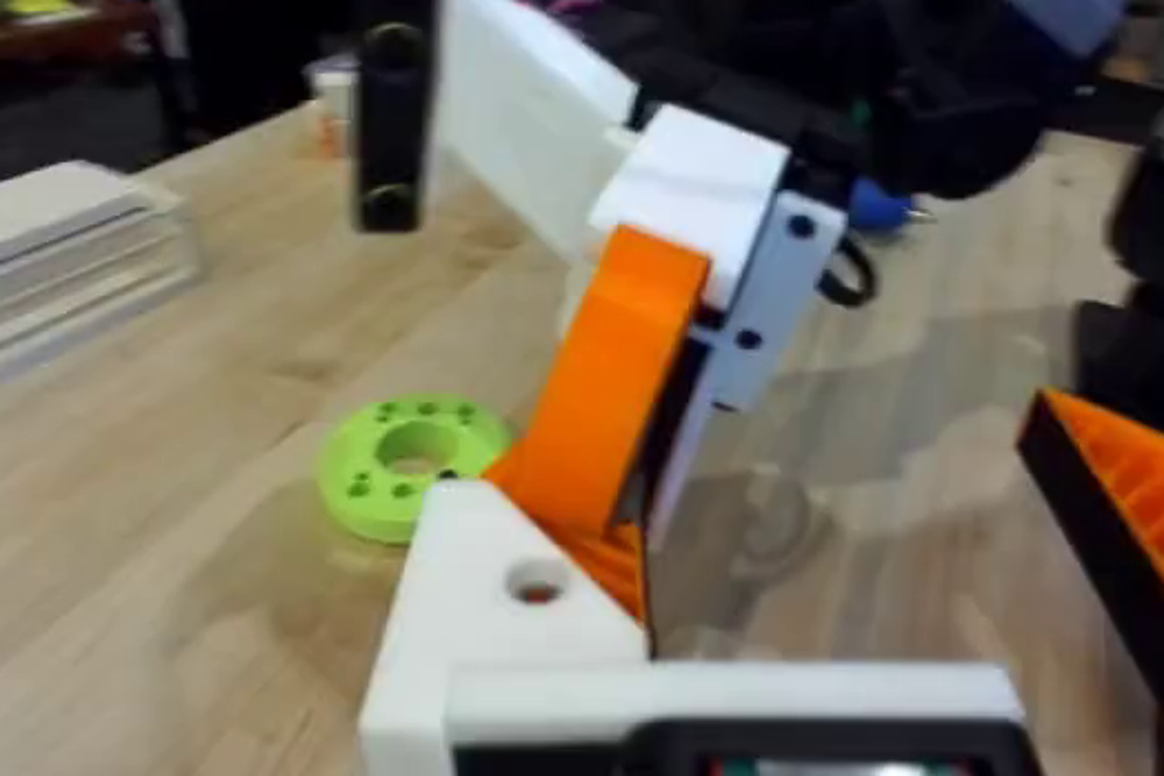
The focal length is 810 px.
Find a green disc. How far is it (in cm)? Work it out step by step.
Position in the image: (418, 441)
Edges: (335, 518), (463, 401)
Apparent span = sqrt((463 - 335)^2 + (518 - 401)^2) = 173 px
Actual span ≈ 8.6 cm
Depth = focal length * actual span / apparent span = 810 * 8.6 / 173 = 40.3 cm
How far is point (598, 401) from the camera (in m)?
0.14
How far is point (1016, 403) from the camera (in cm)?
47.5
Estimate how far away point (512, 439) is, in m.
0.39
